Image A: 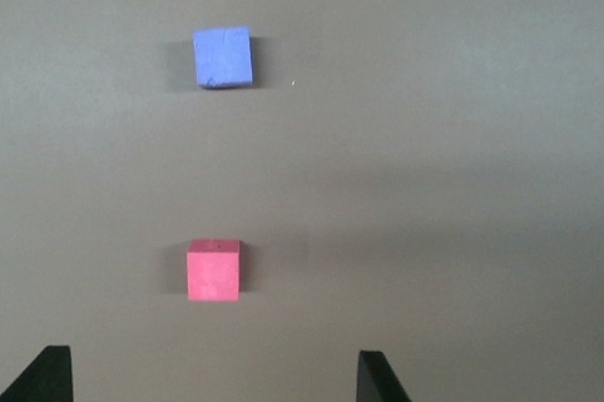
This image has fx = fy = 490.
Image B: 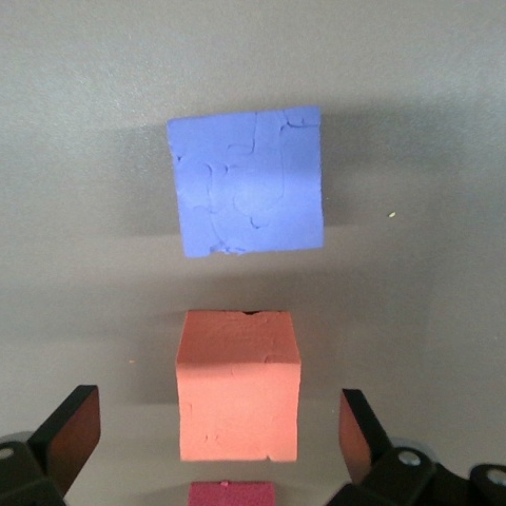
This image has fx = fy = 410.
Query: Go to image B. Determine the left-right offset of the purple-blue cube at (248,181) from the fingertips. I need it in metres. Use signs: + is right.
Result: 0.01
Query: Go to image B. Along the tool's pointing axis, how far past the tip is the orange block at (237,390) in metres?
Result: 0.04
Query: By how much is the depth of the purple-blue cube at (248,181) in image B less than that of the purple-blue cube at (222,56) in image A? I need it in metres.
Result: 0.36
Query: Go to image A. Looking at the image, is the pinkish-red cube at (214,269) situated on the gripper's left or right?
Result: left
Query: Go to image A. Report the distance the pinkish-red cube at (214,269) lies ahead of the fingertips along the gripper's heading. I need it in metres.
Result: 0.40
